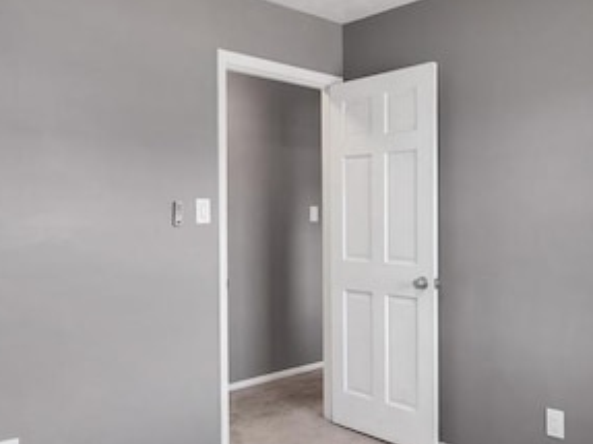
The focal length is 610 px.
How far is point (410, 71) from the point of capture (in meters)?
3.15

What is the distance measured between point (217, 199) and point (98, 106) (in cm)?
72

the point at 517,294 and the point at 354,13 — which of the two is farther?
the point at 354,13

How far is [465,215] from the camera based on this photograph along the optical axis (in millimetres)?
3024

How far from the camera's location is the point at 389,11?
3.40 metres

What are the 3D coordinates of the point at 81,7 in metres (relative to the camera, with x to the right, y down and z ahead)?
(-0.91, -0.92, 2.70)

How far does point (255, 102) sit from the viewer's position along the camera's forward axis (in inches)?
183

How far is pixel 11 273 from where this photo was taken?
2.51 m

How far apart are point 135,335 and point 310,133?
2.60m

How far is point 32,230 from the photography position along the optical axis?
2.56 meters

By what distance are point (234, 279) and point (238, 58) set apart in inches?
73.0

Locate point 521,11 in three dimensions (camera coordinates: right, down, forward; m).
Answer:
(1.07, -0.99, 2.78)

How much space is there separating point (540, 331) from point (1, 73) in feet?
8.34

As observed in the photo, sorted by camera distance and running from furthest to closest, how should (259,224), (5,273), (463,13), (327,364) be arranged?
(259,224) > (327,364) > (463,13) > (5,273)

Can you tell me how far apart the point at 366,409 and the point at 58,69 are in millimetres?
2343

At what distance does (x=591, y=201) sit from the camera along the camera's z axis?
99.7 inches

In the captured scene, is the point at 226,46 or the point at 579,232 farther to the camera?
the point at 226,46

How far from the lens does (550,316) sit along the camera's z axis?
8.80 ft

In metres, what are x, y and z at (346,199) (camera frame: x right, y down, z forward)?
(0.30, -0.13, 3.56)

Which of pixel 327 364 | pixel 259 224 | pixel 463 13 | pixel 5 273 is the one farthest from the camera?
pixel 259 224

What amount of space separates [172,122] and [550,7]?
183 centimetres

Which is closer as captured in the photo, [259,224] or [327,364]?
[327,364]

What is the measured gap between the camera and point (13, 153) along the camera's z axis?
252cm
